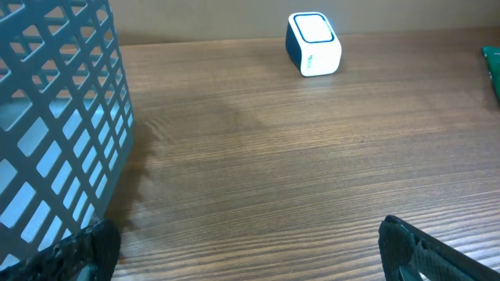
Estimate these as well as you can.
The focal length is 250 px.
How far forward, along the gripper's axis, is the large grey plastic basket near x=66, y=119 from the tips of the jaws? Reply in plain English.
Measured along the approach axis, the fingertips are short of the large grey plastic basket near x=66, y=119 by 11.1 centimetres.
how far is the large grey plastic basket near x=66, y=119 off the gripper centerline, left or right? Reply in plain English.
I need to move sideways to line up with the large grey plastic basket near x=66, y=119, and the move is 14.2 centimetres to the left.
